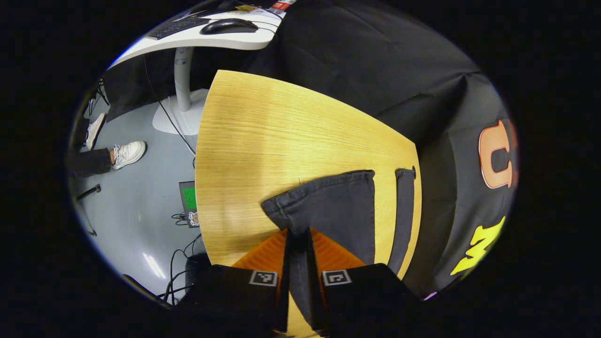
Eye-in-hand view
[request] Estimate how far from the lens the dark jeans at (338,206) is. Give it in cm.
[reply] Roughly 17.3cm from the viewpoint.
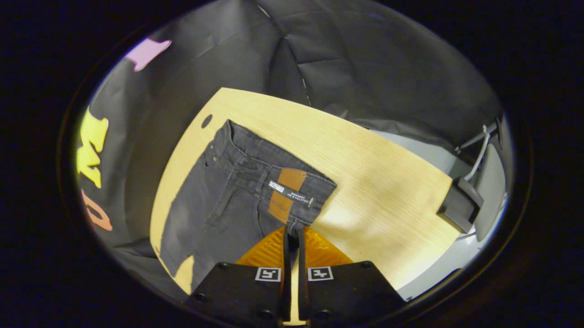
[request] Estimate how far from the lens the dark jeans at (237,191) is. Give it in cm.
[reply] Roughly 20.1cm from the viewpoint.
